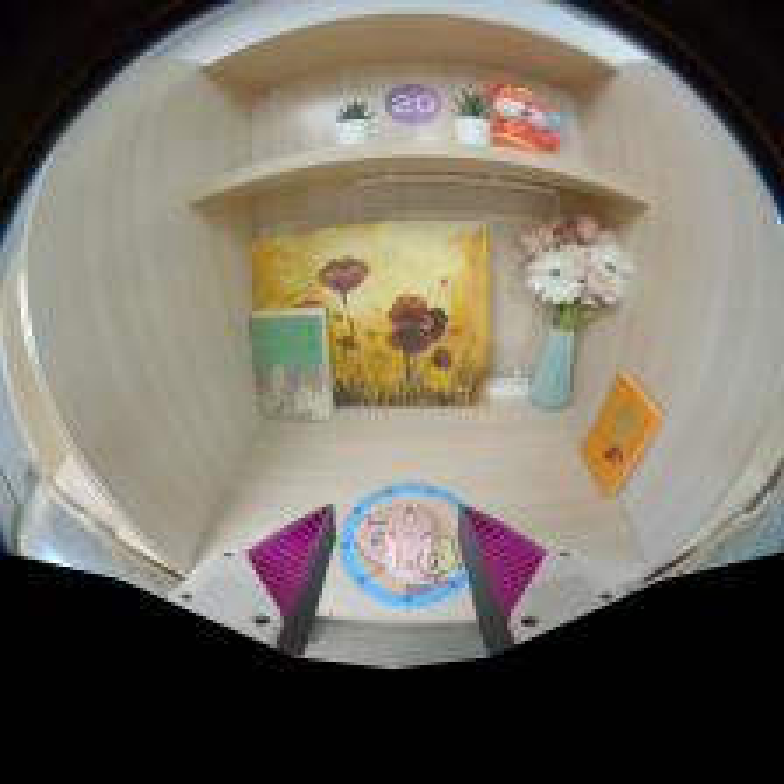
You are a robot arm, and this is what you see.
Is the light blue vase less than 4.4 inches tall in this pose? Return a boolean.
false
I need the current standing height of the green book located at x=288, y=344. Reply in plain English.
It stands 9 inches high.
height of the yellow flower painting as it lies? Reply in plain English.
Its top is 15 inches up.
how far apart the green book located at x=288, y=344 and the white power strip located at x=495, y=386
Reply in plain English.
~19 inches
